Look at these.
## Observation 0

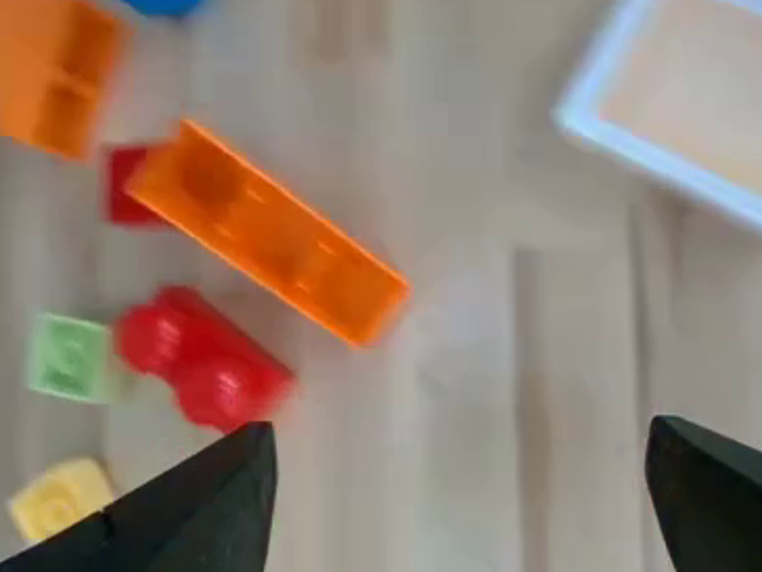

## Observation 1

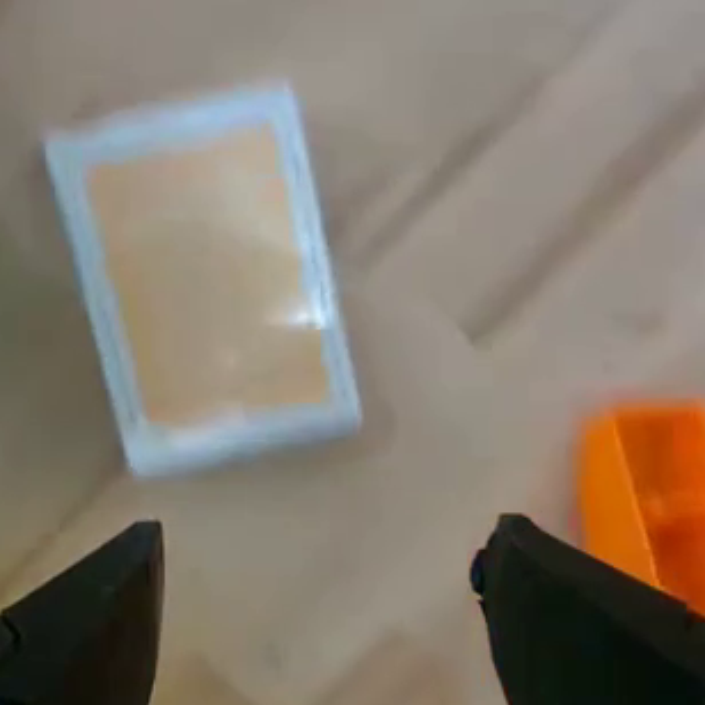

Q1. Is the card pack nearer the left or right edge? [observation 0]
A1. right

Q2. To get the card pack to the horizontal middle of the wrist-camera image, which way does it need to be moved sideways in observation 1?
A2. right

